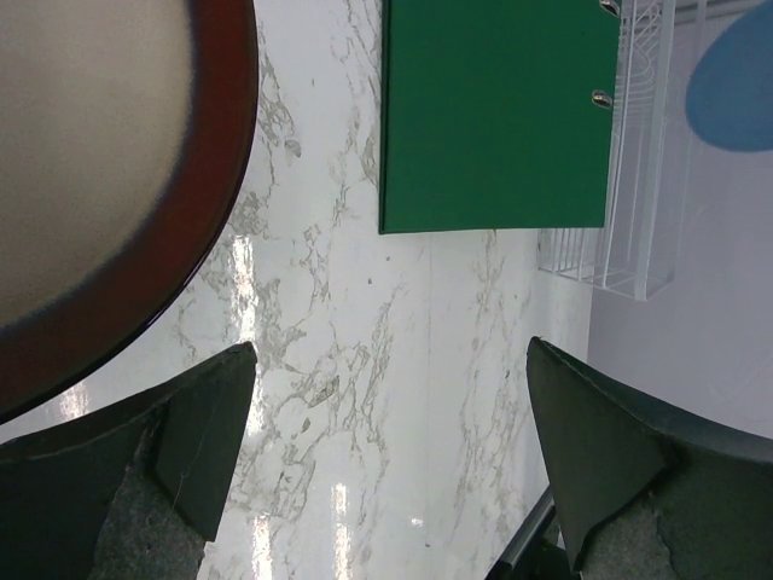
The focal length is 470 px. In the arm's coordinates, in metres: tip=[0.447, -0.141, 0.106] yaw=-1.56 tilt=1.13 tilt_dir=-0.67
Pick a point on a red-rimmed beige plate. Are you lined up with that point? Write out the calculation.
Red-rimmed beige plate: at (129, 97)
Spot straight below the gripper: (214, 322)
Gap right in the picture ≈ -0.045 m
Gap up in the picture ≈ 0.078 m
Picture right, in the arm's axes = (cos(yaw), sin(yaw)) = (cos(-1.56), sin(-1.56)) = (0.011, -1.000)
Picture up, in the arm's axes = (-sin(yaw), cos(yaw)) = (1.000, 0.011)
Move = gap right × picture right + gap up × picture up = -0.045 × (0.011, -1.000) + 0.078 × (1.000, 0.011) = (0.078, 0.046) m
Goal = tip + move = (0.447, -0.141) + (0.078, 0.046) = (0.525, -0.095) m
Length of the move = √(0.078² + 0.046²) = 0.091 m
Lined up (within 0.02 m)? 0.091 ≥ 0.02, so no
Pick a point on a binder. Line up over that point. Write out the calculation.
Binder: at (498, 87)
Spot straight below the gripper: (214, 322)
Gap right in the picture ≈ 0.214 m
Gap up in the picture ≈ 0.147 m
Picture right, in the arm's axes = (cos(yaw), sin(yaw)) = (cos(-1.56), sin(-1.56)) = (0.011, -1.000)
Picture up, in the arm's axes = (-sin(yaw), cos(yaw)) = (1.000, 0.011)
Move = gap right × picture right + gap up × picture up = 0.214 × (0.011, -1.000) + 0.147 × (1.000, 0.011) = (0.149, -0.212) m
Goal = tip + move = (0.447, -0.141) + (0.149, -0.212) = (0.596, -0.353) m
Length of the move = √(0.149² + (-0.212)²) = 0.259 m
Lined up already (within 0.02 m)? 0.259 ≥ 0.02, so no
